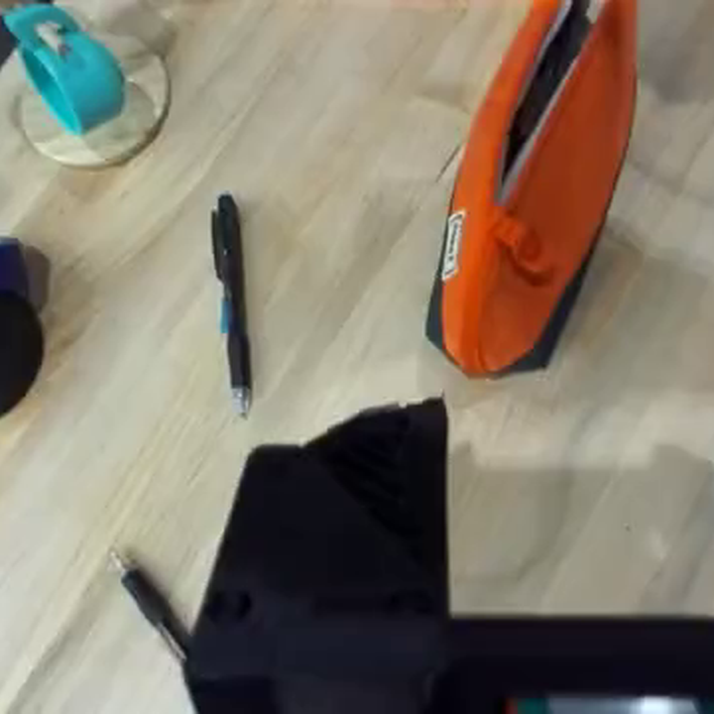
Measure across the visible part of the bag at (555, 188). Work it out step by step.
True size ≈ 8.5 cm
Edge pixels: (461, 157), (608, 206)
Apparent size = √((608 − 461)² + (206 − 157)²) = 155 px
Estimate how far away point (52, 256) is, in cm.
47.0
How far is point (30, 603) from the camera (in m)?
0.420
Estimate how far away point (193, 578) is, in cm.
41.5
